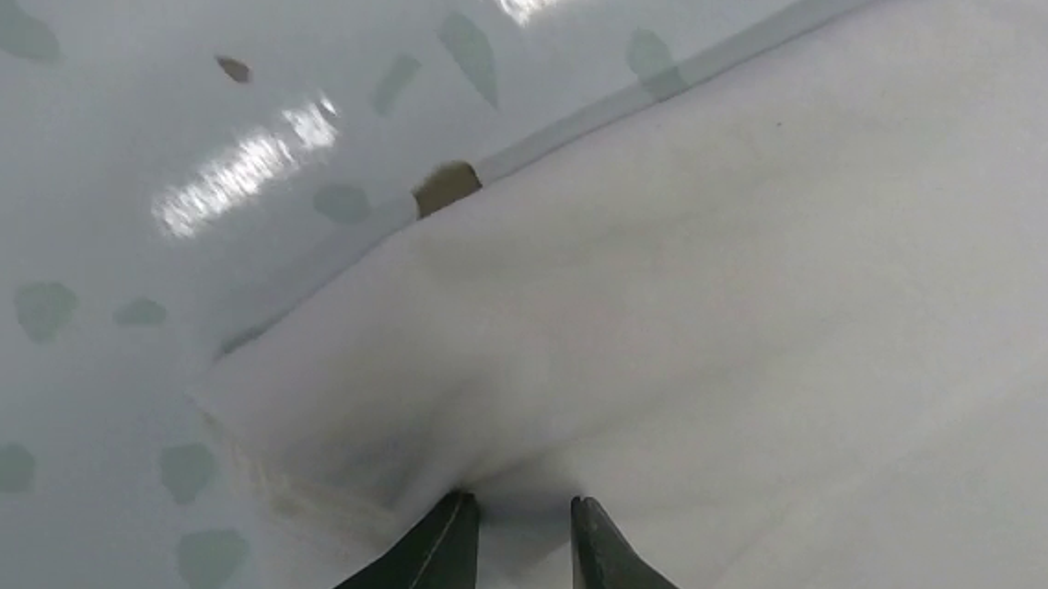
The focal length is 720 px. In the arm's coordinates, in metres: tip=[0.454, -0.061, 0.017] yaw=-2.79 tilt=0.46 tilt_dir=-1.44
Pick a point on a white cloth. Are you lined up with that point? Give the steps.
White cloth: at (809, 313)
Going straight down, the gripper lands at: (518, 488)
Offset right in the image ≈ 0.060 m
Offset up in the image ≈ 0.039 m
Image right, in the arm's axes = (cos(yaw), sin(yaw)) = (cos(-2.79), sin(-2.79)) = (-0.939, -0.344)
Image up, in the arm's axes = (-sin(yaw), cos(yaw)) = (0.344, -0.939)
Move = offset right * image right + offset up * image up = 0.060 * (-0.939, -0.344) + 0.039 * (0.344, -0.939) = (-0.043, -0.057) m
Goal = tip + move = (0.454, -0.061) + (-0.043, -0.057) = (0.411, -0.118) m
Distance to move = sqrt((-0.043)^2 + (-0.057)^2) = 0.071 m
Lined up (within 0.02 m)? 0.071 >= 0.02, so no
